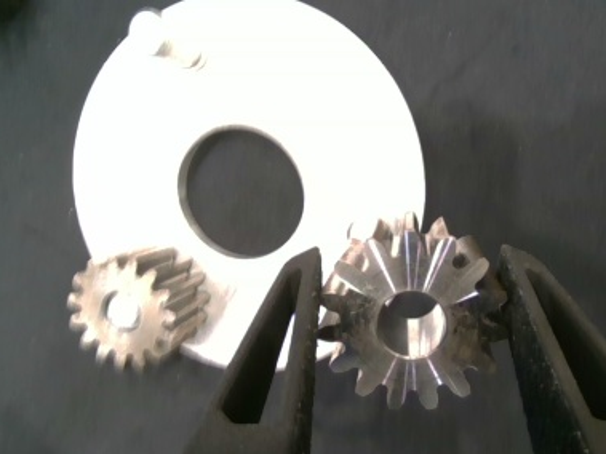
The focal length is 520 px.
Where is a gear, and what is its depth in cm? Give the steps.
Location: (138, 302)
Edges: (127, 255), (150, 361)
Span in the image = √((150 - 127)² + (361 - 255)²) = 108 px
Real span ≈ 3.9 cm
Depth = focal length × real span / span in the image = 520 × 3.9 / 108 = 18.8 cm
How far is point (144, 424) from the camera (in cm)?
23.4
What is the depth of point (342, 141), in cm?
18.3
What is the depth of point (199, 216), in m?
0.204
